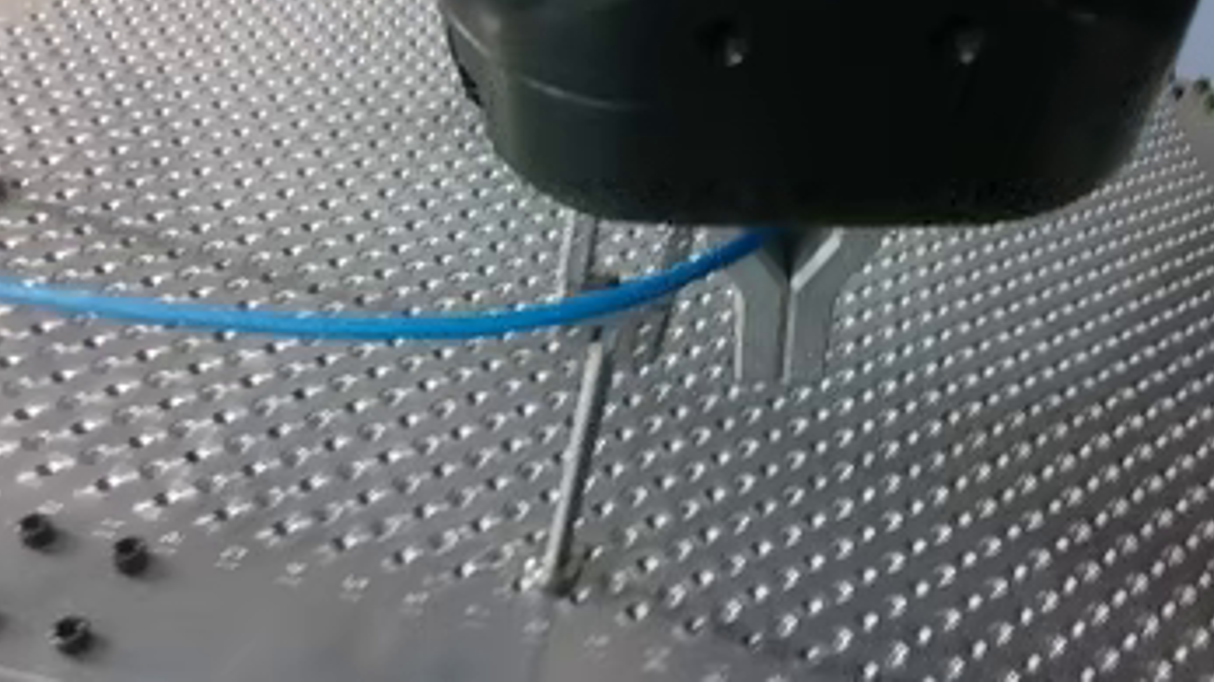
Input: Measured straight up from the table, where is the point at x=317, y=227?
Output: Its height is 0.000 m.
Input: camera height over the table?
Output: The camera is at 0.298 m.
